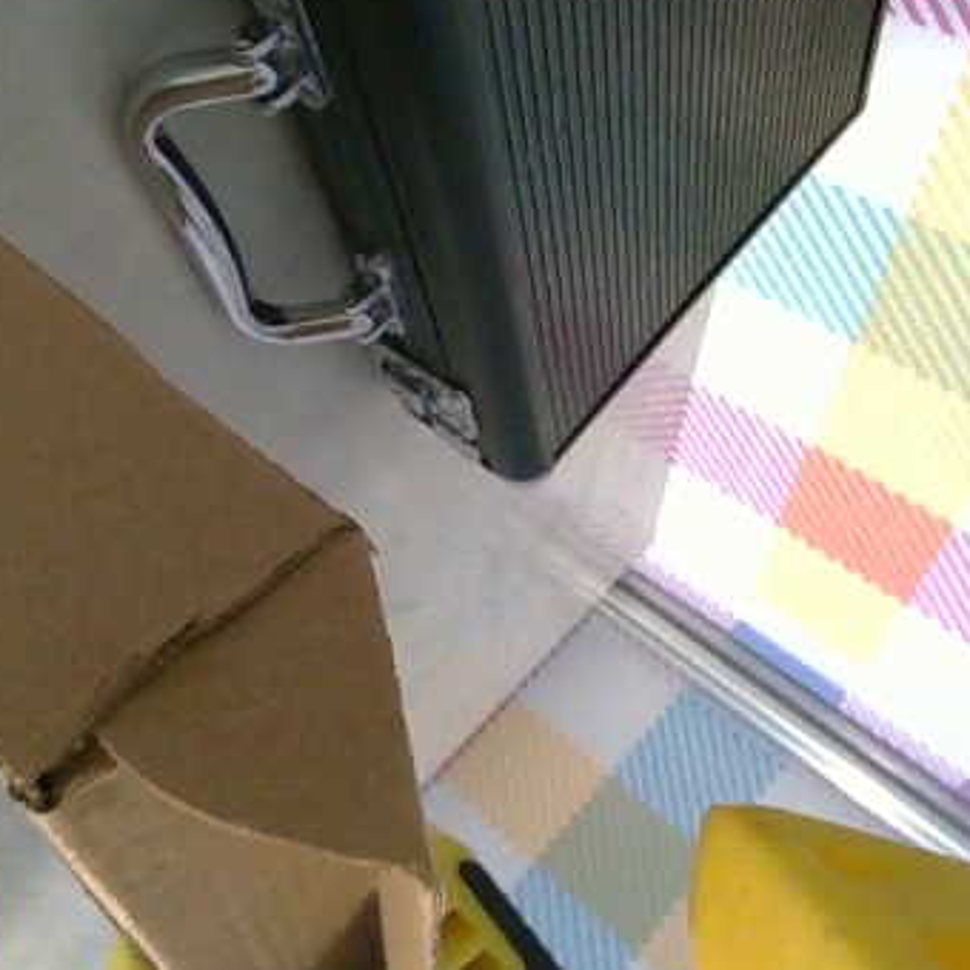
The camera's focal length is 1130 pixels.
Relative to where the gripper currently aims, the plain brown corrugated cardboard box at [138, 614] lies 2.0 centimetres left and 0.8 centimetres up.
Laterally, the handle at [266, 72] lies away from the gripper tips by 1.3 centimetres left.
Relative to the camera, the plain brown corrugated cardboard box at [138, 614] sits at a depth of 11.1 centimetres.
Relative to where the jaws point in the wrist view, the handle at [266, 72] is 3.9 centimetres up.
